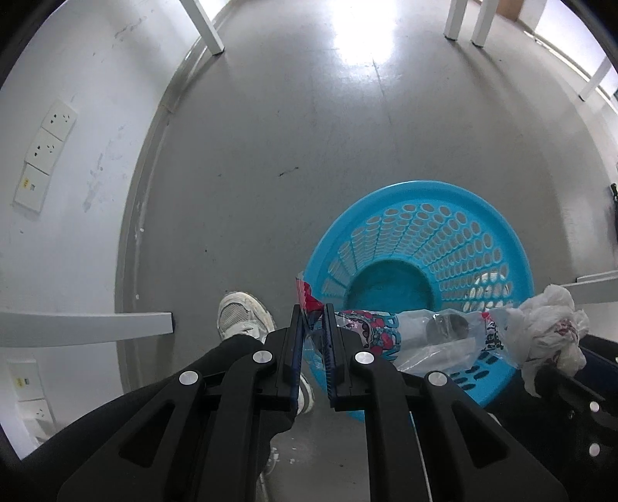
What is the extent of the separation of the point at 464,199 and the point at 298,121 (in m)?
0.477

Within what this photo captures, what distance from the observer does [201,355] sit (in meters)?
0.470

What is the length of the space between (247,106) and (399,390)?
2.422 feet

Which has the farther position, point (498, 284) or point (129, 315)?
point (129, 315)

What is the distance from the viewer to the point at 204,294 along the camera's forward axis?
19.44 inches

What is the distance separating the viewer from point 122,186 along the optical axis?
1.595 ft

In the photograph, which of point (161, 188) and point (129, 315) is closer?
point (129, 315)

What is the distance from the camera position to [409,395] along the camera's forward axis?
0.063m

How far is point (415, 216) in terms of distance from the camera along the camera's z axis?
0.270 meters

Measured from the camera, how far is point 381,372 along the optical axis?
70mm

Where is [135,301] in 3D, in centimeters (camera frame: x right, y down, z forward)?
(-49.3, 12.7, 52.0)

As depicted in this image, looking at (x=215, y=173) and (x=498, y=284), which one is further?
(x=215, y=173)

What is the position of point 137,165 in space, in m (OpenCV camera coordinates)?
(-0.525, -0.272, 0.531)

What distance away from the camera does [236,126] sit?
0.569 metres

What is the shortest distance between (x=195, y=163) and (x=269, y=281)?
401 mm

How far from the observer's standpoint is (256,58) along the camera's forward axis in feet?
2.078

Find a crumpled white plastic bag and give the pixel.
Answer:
(548, 328)

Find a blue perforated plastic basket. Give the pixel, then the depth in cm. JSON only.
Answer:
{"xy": [455, 239], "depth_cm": 28.5}

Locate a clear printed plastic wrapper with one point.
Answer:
(432, 336)

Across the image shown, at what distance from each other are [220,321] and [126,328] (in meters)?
0.202
